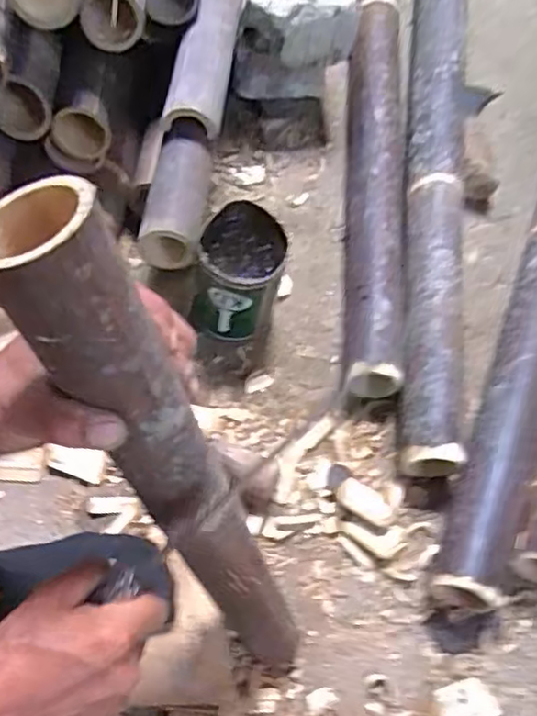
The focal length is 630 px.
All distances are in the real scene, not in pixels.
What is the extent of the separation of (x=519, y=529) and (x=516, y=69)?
0.707 m

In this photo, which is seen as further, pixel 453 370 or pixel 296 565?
pixel 453 370

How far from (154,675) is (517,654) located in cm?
36.3

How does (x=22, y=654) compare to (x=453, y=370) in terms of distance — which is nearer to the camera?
(x=22, y=654)

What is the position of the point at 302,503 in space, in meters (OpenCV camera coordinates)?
(0.034, 0.165, 0.679)

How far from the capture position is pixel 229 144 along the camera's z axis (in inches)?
36.37

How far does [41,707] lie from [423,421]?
49.0 centimetres

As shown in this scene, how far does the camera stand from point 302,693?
576 millimetres

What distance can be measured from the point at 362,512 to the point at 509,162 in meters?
0.552

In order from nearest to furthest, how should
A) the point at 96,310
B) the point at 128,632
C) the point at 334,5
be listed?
1. the point at 96,310
2. the point at 128,632
3. the point at 334,5

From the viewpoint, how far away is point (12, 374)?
1.111 feet

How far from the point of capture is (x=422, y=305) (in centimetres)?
75.6

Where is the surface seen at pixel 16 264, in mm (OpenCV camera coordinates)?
(-102, -34, 257)

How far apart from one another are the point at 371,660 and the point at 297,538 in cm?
14.2

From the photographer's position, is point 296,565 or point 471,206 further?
point 471,206

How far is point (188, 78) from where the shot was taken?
781 millimetres

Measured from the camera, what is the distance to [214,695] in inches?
20.90

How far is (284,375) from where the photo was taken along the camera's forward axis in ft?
2.519

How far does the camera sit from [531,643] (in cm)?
63.2

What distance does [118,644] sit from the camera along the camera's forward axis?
12.62 inches

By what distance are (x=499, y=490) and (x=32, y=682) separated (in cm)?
49.4

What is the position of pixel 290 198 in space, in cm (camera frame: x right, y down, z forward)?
(1.9, -18.9, 90.3)

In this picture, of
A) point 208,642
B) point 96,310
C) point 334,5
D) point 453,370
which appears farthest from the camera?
point 334,5
